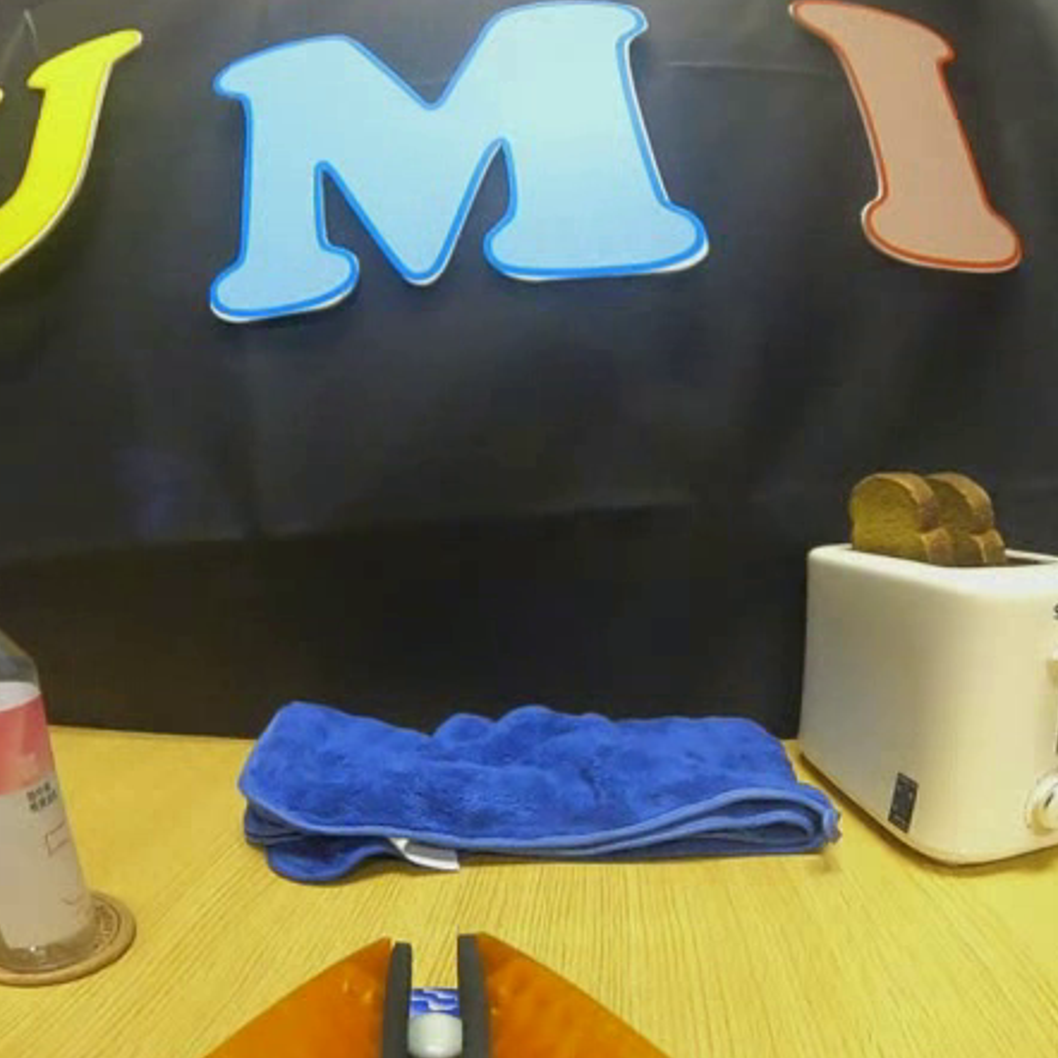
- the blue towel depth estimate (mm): 409
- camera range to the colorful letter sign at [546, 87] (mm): 471
